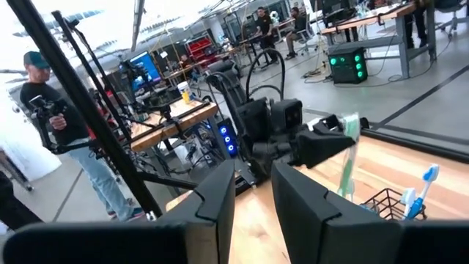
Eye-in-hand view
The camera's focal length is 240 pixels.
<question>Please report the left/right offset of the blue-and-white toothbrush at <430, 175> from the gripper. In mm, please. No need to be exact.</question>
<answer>308 to the right</answer>
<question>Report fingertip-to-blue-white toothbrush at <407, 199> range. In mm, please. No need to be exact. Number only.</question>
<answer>437</answer>
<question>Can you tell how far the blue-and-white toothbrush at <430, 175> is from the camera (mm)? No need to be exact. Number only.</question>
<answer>381</answer>
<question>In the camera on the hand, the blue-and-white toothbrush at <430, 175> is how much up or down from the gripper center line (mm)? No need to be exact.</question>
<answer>148 down</answer>
